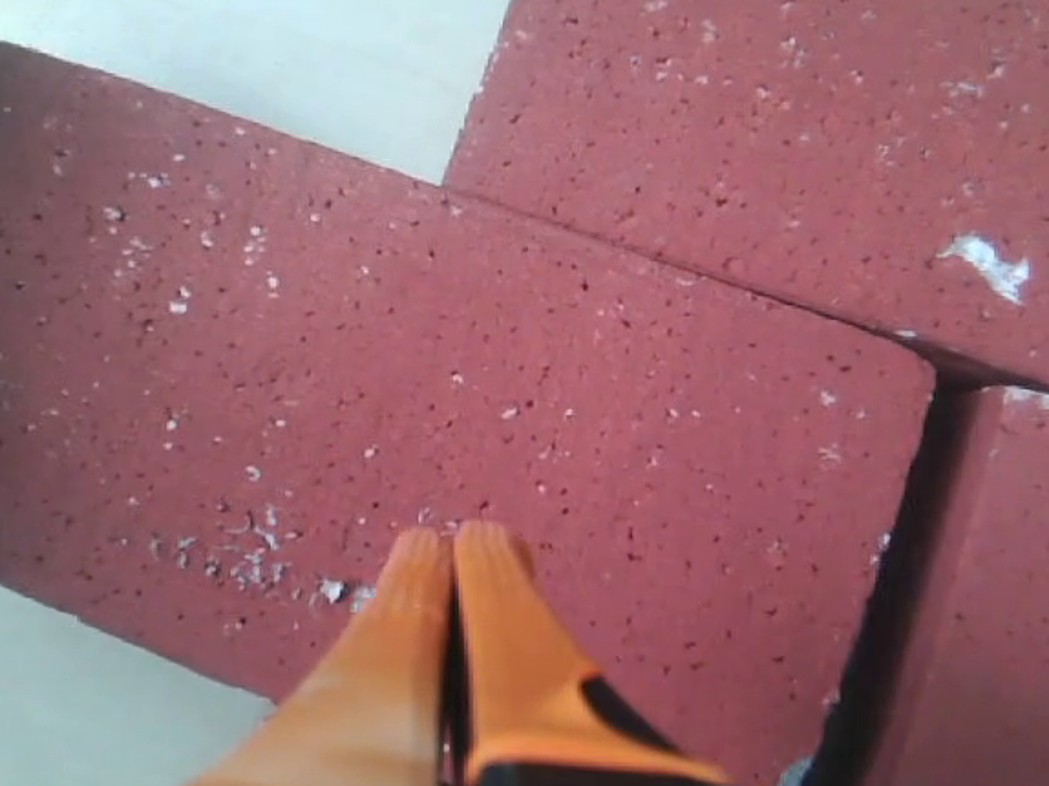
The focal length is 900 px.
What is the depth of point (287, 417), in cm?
20.5
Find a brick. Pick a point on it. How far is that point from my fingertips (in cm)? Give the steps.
Where the fingertips would meet: pixel (457, 595), depth ≈ 12.0 cm
Brick: pixel (227, 337), depth ≈ 21.0 cm
Forward = object depth - fingertip depth = 21.0 - 12.0 = 9.0 cm
Right of the fingertips ≈ -5.4 cm
Down from the fingertips ≈ -3.6 cm
Total distance = √(forward² + right² + down²) = √(9.0² + (-5.4)² + (-3.6)²) = 11.1 cm
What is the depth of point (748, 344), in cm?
19.3
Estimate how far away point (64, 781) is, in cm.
24.7
